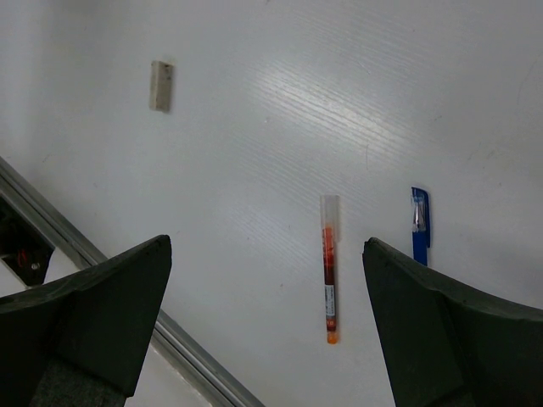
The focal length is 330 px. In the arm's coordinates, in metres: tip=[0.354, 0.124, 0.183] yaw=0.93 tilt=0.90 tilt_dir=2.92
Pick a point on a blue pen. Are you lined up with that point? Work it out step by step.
Blue pen: at (421, 199)
Going straight down, the gripper lands at: (359, 210)
Gap right in the picture ≈ 0.050 m
Gap up in the picture ≈ 0.011 m
Picture right, in the arm's axes = (cos(yaw), sin(yaw)) = (cos(0.93), sin(0.93)) = (0.598, 0.802)
Picture up, in the arm's axes = (-sin(yaw), cos(yaw)) = (-0.802, 0.598)
Move = gap right × picture right + gap up × picture up = 0.050 × (0.598, 0.802) + 0.011 × (-0.802, 0.598) = (0.021, 0.047) m
Target = tip + move = (0.354, 0.124) + (0.021, 0.047) = (0.375, 0.171) m
Length of the move = √(0.021² + 0.047²) = 0.051 m
Lined up (within 0.02 m)? 0.051 ≥ 0.02, so no
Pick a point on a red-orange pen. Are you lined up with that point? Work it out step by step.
Red-orange pen: at (328, 201)
Going straight down, the gripper lands at: (359, 210)
Gap right in the picture ≈ -0.029 m
Gap up in the picture ≈ 0.007 m
Picture right, in the arm's axes = (cos(yaw), sin(yaw)) = (cos(0.93), sin(0.93)) = (0.598, 0.802)
Picture up, in the arm's axes = (-sin(yaw), cos(yaw)) = (-0.802, 0.598)
Move = gap right × picture right + gap up × picture up = -0.029 × (0.598, 0.802) + 0.007 × (-0.802, 0.598) = (-0.023, -0.019) m
Target = tip + move = (0.354, 0.124) + (-0.023, -0.019) = (0.331, 0.105) m
Length of the move = √((-0.023)² + (-0.019)²) = 0.030 m
Lined up (within 0.02 m)? 0.030 ≥ 0.02, so no
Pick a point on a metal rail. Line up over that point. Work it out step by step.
Metal rail: at (219, 386)
Going straight down, the gripper lands at: (359, 210)
Gap right in the picture ≈ -0.167 m
Gap up in the picture ≈ -0.219 m
Picture right, in the arm's axes = (cos(yaw), sin(yaw)) = (cos(0.93), sin(0.93)) = (0.598, 0.802)
Picture up, in the arm's axes = (-sin(yaw), cos(yaw)) = (-0.802, 0.598)
Move = gap right × picture right + gap up × picture up = -0.167 × (0.598, 0.802) + (-0.219) × (-0.802, 0.598) = (0.076, -0.265) m
Target = tip + move = (0.354, 0.124) + (0.076, -0.265) = (0.430, -0.141) m
Length of the move = √(0.076² + (-0.265)²) = 0.276 m
Lined up before the move (within 0.02 m)? 0.276 ≥ 0.02, so no
